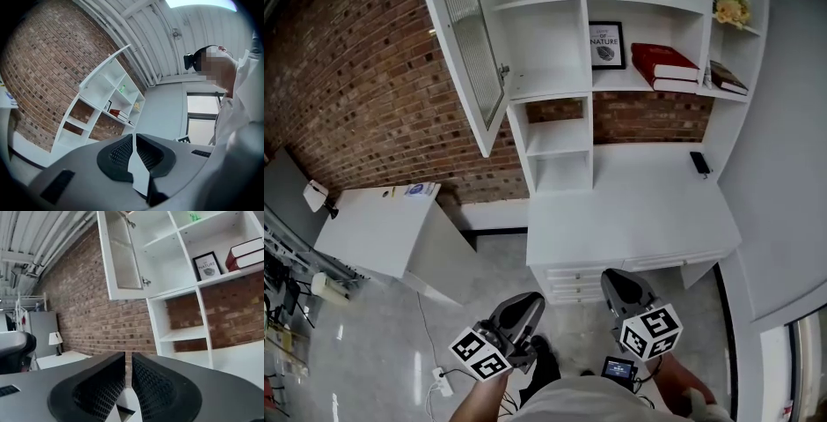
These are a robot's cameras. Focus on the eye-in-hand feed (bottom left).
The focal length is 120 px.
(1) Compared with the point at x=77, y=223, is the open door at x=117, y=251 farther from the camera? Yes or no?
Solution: No
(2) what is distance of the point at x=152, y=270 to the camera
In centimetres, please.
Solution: Approx. 80.7 centimetres
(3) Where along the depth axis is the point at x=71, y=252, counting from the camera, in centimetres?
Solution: Approx. 171.2 centimetres
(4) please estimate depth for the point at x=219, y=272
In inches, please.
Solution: Approx. 23.8 inches
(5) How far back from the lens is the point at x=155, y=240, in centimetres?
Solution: Approx. 61.0 centimetres
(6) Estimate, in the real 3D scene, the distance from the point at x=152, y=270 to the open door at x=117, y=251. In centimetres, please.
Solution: Approx. 35.4 centimetres
